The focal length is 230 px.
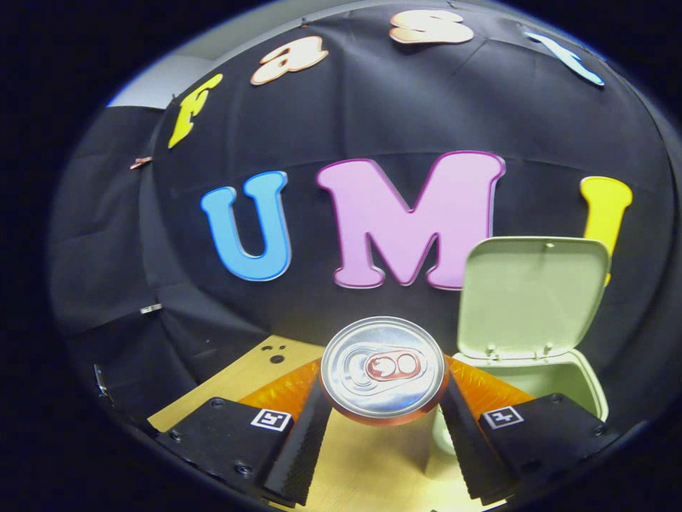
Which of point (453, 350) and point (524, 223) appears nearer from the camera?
point (524, 223)

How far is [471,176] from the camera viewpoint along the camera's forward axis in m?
0.33

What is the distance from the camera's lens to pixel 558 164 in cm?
23.5

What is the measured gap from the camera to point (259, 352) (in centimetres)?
75.5

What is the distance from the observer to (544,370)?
185 mm

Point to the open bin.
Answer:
[587,388]

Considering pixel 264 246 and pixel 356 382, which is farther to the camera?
pixel 264 246

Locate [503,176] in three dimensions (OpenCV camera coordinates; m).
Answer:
(0.272, -0.163, 0.300)

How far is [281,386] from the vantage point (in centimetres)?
9.5

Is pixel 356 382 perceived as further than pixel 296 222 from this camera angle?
No

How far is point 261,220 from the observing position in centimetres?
51.1

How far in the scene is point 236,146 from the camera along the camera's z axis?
464 millimetres

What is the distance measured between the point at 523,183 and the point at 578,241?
20.0 centimetres

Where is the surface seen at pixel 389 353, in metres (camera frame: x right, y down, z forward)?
(0.020, 0.048, 0.090)

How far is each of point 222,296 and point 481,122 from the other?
864 mm

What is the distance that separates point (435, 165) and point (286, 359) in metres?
0.77

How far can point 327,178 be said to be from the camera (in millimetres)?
430

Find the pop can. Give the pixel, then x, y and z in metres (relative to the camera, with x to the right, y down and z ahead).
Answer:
(382,370), at (0.016, 0.055, 0.085)

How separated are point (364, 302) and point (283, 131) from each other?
1.577 ft
